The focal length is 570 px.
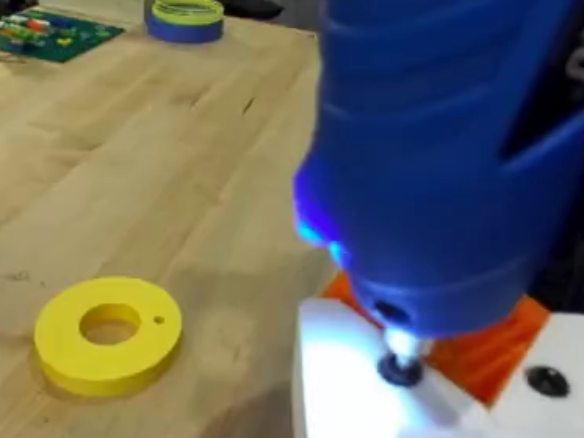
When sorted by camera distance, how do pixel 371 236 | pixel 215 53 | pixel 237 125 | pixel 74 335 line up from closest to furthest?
pixel 371 236 < pixel 74 335 < pixel 237 125 < pixel 215 53

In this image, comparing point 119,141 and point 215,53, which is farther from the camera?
point 215,53

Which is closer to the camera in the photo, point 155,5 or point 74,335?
point 74,335

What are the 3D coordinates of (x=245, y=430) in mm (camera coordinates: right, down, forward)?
(-26, 119, 317)

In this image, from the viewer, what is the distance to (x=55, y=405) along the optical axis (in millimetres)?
315

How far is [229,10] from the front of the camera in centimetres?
139.8

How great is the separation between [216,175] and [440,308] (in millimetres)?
428

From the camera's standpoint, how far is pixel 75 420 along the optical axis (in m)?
0.309

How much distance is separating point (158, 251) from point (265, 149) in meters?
0.197

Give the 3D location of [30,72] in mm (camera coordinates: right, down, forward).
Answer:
(-322, -180, 694)

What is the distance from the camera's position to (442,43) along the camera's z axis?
98 mm

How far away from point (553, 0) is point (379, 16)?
1.09 inches

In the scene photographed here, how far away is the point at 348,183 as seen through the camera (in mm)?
116

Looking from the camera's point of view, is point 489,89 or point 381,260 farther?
point 381,260

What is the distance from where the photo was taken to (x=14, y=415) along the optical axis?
30.8 cm

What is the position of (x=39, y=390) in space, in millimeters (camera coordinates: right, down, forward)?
(-145, 99, 322)

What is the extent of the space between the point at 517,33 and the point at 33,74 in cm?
70.8

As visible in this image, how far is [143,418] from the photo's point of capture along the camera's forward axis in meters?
0.315

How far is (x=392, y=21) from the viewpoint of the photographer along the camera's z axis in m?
0.100

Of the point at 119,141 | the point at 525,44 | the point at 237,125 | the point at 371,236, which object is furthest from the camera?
the point at 237,125

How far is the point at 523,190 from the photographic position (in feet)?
0.360

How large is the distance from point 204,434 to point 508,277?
23.5 cm

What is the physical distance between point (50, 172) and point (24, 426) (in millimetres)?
271
